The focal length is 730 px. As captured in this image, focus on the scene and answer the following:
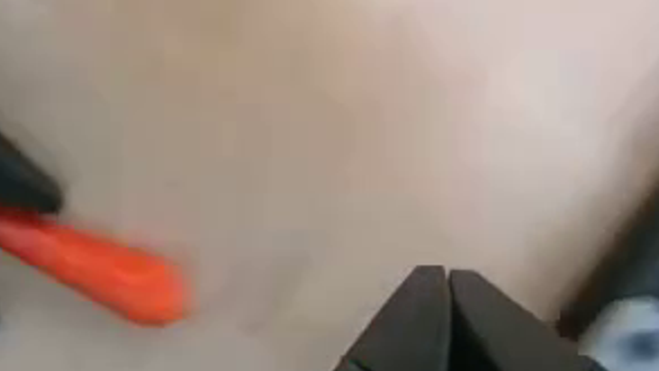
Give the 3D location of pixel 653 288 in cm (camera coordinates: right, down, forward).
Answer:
(8.2, 2.6, 17.9)

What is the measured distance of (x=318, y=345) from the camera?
0.191 metres

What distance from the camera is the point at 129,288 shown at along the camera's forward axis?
17.1 cm

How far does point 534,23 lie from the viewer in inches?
6.72

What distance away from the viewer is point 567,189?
186mm

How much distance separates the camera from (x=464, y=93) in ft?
0.571

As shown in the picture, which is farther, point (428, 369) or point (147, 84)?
point (147, 84)

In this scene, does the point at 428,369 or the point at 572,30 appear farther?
the point at 572,30

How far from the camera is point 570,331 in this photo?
18.9 cm

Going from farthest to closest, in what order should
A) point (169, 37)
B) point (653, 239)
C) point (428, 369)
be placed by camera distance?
point (653, 239), point (169, 37), point (428, 369)

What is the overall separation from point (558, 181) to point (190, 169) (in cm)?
9.2

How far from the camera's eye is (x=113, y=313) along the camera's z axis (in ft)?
0.592

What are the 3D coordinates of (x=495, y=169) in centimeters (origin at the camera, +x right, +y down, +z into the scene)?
(4.2, -0.4, 18.1)

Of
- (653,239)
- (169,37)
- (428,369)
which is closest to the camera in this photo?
(428,369)

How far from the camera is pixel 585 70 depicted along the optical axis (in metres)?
0.176

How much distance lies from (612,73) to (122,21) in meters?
0.116

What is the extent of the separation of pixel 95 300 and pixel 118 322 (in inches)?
0.41

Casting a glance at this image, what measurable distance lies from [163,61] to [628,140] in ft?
0.383

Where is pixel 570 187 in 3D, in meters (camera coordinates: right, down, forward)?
(0.063, 0.001, 0.186)

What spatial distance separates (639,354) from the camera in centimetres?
17.4

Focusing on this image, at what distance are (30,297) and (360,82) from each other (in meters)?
0.092

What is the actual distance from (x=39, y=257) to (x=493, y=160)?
0.108 metres
